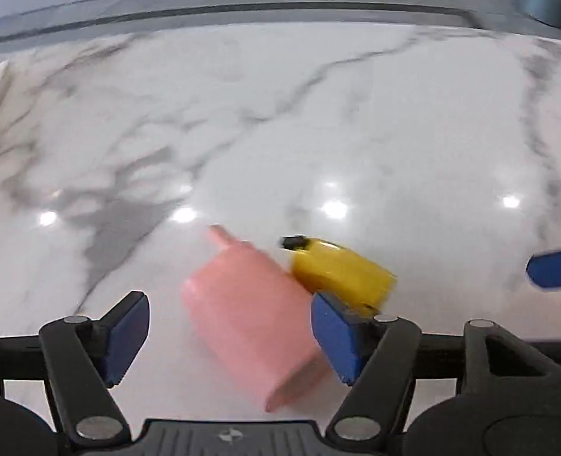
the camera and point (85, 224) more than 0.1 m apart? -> Yep.
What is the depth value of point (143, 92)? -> 0.377 m.
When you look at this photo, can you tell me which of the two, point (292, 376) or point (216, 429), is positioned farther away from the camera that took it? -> Point (292, 376).
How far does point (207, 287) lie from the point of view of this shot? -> 0.208 m.
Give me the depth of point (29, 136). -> 0.343 m.
